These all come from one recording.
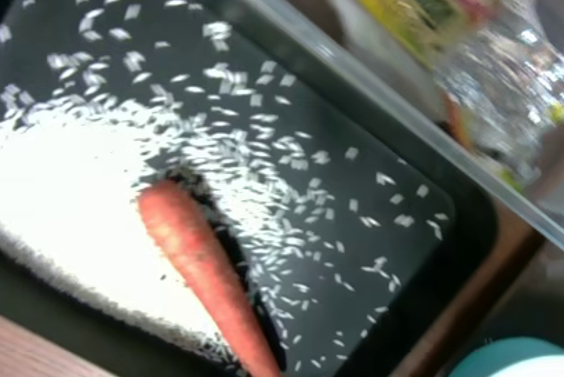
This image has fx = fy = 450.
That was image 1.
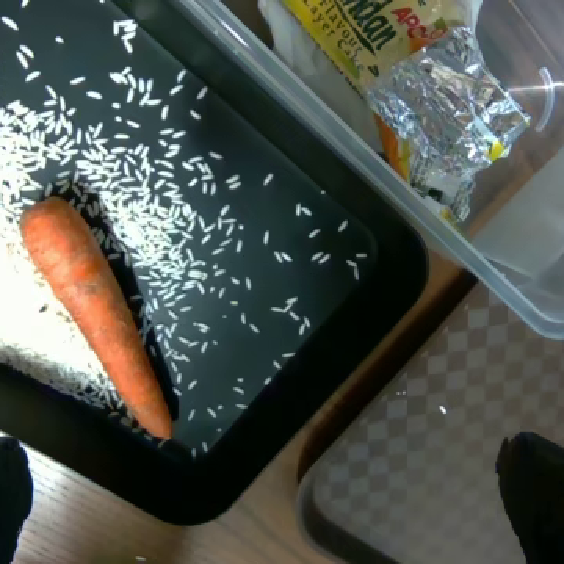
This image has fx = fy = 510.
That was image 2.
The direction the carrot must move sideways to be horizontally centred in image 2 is right.
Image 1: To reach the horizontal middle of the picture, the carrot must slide right.
